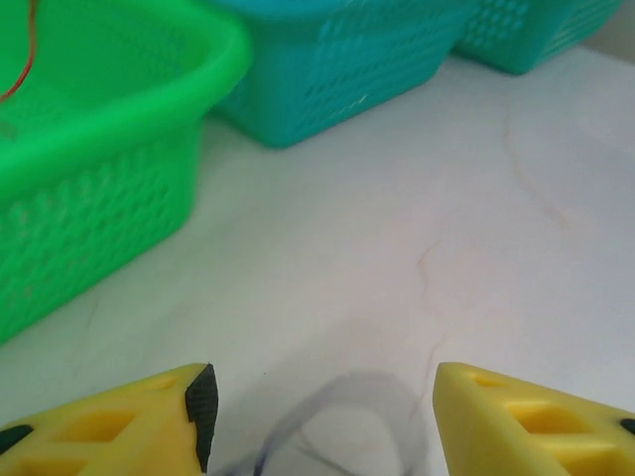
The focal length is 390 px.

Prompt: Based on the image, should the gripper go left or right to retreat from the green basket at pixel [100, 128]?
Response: right

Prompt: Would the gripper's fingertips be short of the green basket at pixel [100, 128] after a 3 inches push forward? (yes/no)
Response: no

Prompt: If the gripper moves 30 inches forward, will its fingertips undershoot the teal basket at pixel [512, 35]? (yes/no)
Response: no

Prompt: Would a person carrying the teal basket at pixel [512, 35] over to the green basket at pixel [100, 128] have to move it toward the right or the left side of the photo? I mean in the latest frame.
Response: left

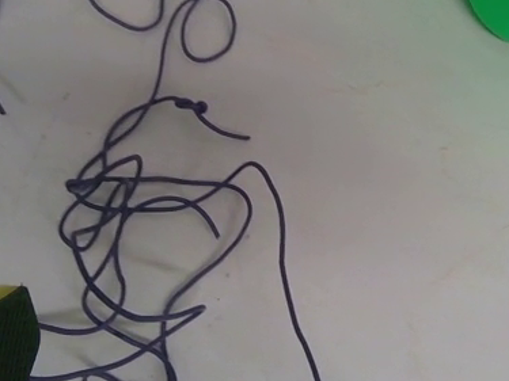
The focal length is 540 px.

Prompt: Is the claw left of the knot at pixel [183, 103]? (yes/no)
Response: no

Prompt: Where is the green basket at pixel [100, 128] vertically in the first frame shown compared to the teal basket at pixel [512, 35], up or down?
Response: down

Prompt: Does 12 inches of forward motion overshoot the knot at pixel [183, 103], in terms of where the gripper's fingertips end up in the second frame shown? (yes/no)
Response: yes

